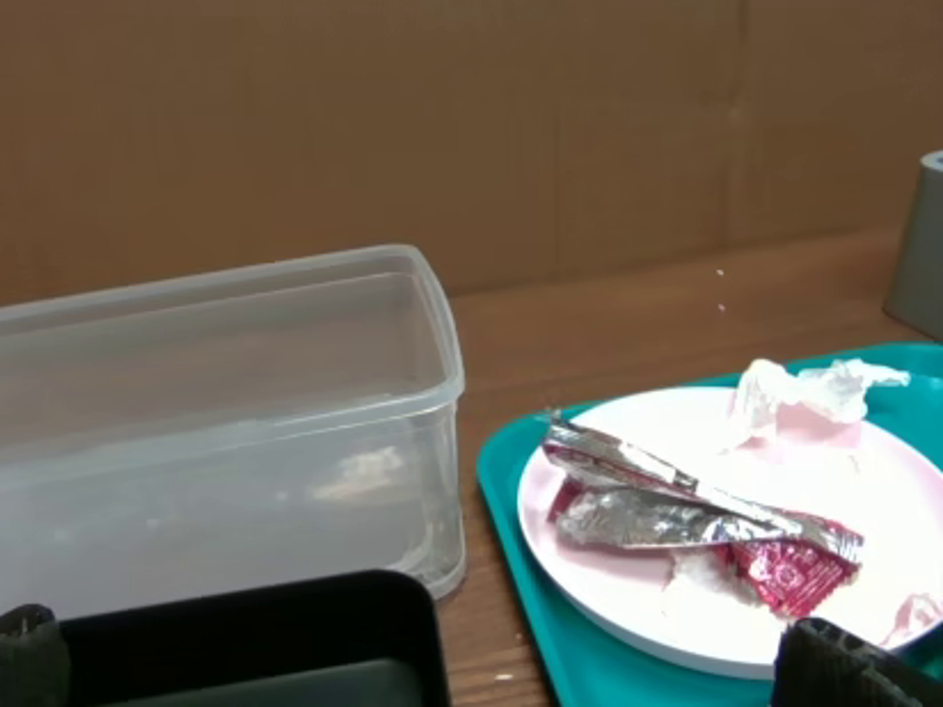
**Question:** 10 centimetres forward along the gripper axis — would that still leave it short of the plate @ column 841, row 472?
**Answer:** Yep.

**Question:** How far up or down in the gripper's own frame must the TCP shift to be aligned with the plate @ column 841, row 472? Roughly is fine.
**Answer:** Down by 5 inches.

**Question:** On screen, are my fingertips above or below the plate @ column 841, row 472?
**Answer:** Below.

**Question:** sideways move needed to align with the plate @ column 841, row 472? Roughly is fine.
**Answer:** Right by 8 inches.

